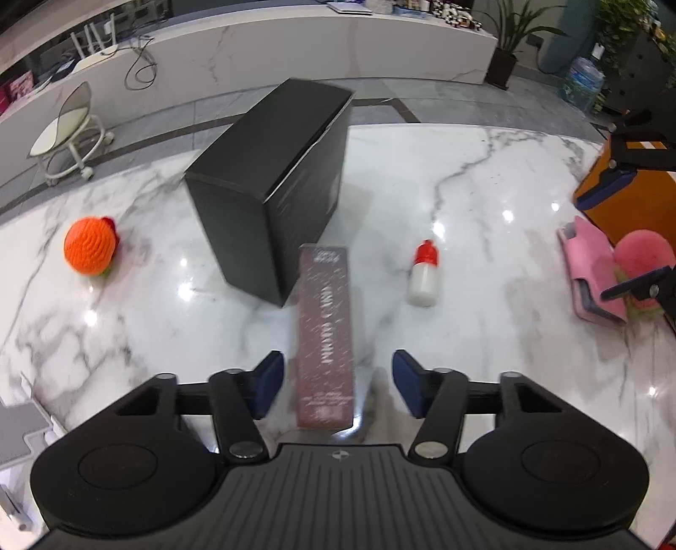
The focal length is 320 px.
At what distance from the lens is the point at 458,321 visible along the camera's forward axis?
207mm

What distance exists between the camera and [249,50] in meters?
0.89

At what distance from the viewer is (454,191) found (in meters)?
0.27

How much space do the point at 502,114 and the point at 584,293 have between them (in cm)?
134.0

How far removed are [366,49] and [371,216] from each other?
3.906 feet

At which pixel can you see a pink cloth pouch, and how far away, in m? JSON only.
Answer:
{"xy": [591, 270], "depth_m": 0.215}

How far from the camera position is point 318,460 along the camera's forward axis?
2.30 inches

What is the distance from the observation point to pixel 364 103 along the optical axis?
1.04 metres

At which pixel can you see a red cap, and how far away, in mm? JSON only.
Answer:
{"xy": [426, 254], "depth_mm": 212}

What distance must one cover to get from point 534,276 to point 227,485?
0.27m

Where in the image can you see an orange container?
(625, 186)

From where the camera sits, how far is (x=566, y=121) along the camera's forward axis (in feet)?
4.31

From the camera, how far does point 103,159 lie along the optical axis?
818 millimetres

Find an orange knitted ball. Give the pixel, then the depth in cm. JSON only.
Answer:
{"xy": [90, 245], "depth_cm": 16.7}

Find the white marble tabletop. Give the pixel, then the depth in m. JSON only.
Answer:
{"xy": [486, 203], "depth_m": 0.269}

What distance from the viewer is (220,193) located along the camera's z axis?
120mm

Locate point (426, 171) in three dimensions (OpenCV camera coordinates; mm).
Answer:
(81, -106, 280)

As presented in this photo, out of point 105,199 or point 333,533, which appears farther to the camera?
point 105,199

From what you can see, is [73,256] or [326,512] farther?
[73,256]

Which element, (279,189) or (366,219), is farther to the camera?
(366,219)

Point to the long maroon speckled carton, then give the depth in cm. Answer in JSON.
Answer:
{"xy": [324, 339], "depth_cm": 13.5}

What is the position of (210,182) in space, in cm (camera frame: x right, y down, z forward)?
(-5.3, -4.1, 11.7)

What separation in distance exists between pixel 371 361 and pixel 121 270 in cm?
19.7
